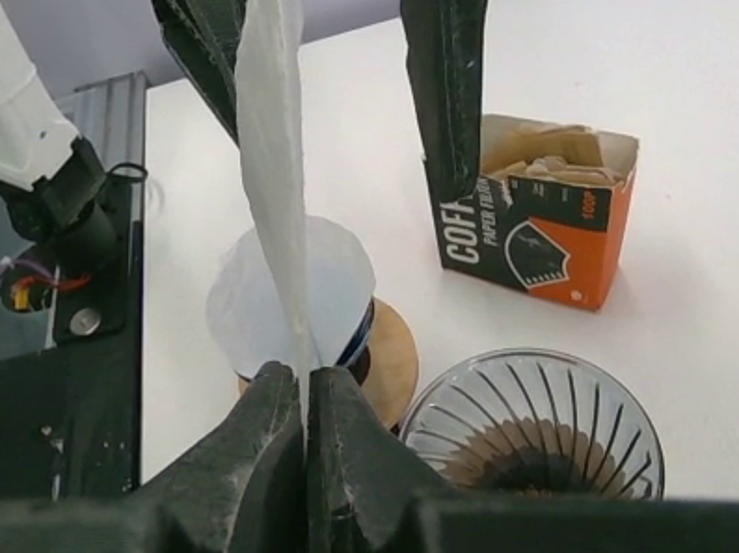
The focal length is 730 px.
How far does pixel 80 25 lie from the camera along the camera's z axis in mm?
825

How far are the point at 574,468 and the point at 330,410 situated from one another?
0.282m

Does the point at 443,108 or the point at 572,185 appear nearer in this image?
the point at 443,108

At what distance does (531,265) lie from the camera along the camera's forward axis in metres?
0.565

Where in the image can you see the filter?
[272,123]

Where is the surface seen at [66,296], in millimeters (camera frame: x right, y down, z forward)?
(-289, 19, 677)

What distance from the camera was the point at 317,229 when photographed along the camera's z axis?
0.438 meters

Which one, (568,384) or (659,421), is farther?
(659,421)

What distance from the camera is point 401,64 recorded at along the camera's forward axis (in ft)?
2.651

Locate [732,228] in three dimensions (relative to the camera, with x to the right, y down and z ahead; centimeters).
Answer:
(29.2, -3.9, 60.7)

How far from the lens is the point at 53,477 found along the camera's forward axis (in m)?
0.566

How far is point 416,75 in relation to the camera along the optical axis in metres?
0.194

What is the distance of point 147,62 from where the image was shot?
2.881ft

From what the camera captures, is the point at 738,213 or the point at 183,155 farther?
the point at 183,155

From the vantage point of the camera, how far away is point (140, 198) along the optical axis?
0.748 metres

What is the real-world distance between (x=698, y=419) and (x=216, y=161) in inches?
20.27

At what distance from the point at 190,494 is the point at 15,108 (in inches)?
20.73

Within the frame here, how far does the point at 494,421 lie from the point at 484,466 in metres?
0.023
